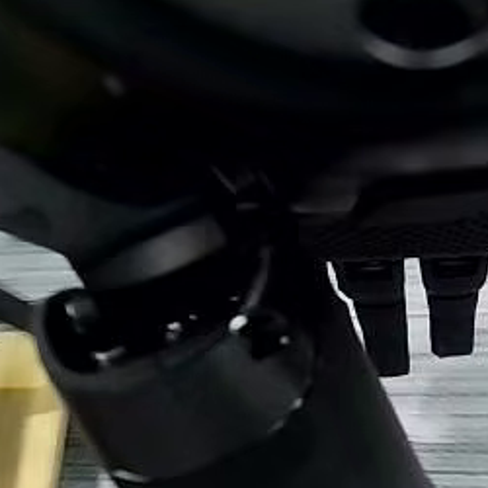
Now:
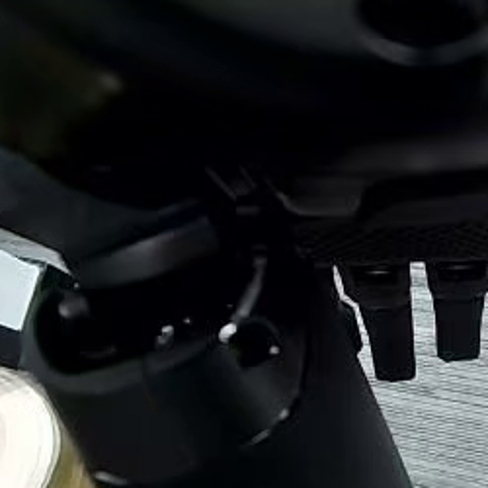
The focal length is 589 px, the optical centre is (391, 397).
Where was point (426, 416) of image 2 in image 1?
hidden
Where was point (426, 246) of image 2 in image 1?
on the gripper
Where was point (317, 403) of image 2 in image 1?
on the gripper
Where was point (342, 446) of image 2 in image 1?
on the gripper
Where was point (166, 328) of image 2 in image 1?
on the gripper
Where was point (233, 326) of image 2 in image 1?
on the gripper
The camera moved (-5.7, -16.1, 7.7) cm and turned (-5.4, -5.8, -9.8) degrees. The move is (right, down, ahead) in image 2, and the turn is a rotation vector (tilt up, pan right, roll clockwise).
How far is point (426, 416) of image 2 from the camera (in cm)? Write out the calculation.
In image 1: hidden, so can't triangulate
Depth by eye: about 57.2 cm
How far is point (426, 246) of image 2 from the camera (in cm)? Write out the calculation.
In image 1: it moves with the camera, so can't triangulate
Depth by eye: about 6.5 cm
